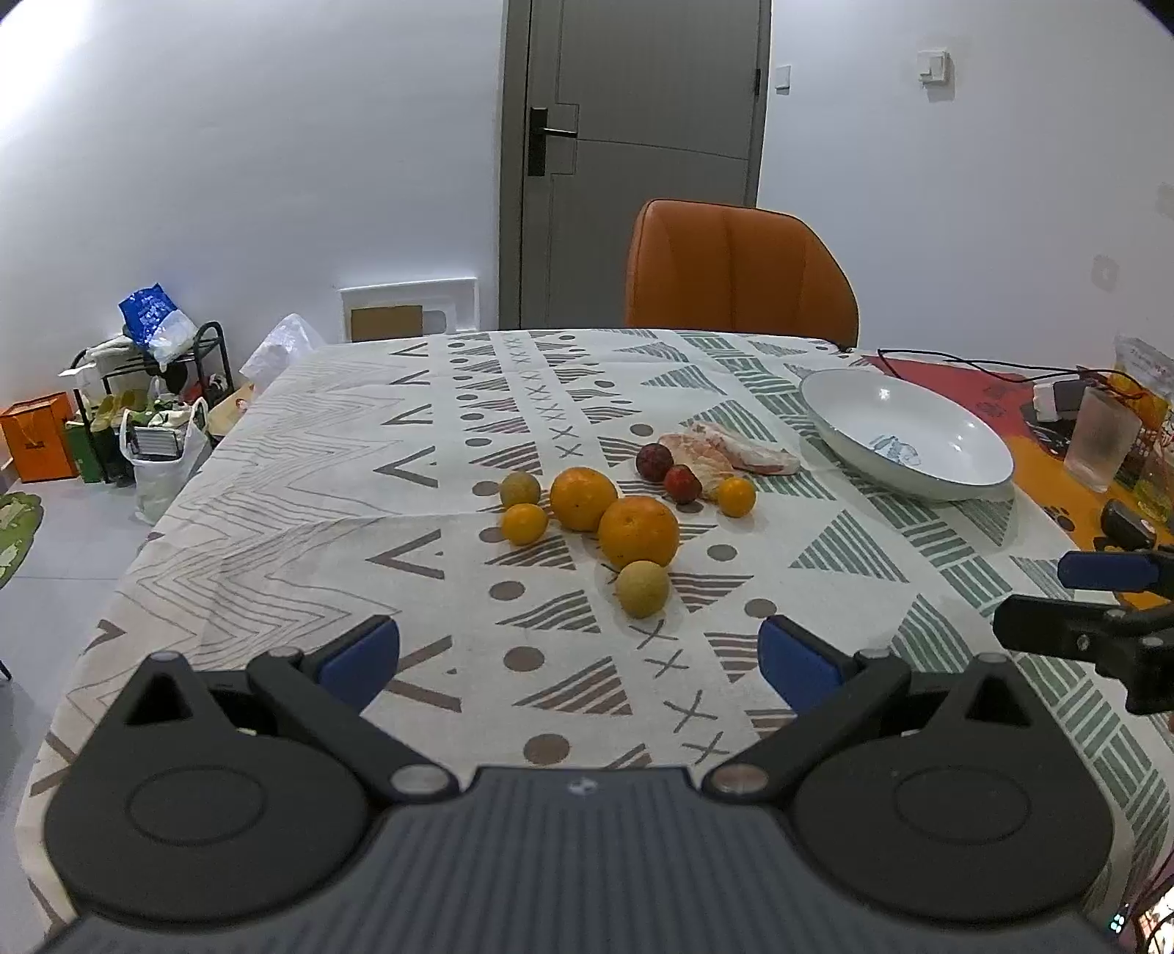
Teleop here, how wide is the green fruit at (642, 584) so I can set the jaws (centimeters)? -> 2.7 cm
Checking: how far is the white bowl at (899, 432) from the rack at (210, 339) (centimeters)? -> 197.8 cm
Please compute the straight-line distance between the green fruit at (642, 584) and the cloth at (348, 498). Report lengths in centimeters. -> 19.9 cm
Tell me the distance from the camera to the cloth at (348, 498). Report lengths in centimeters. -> 33.4 cm
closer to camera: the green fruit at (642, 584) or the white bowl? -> the green fruit
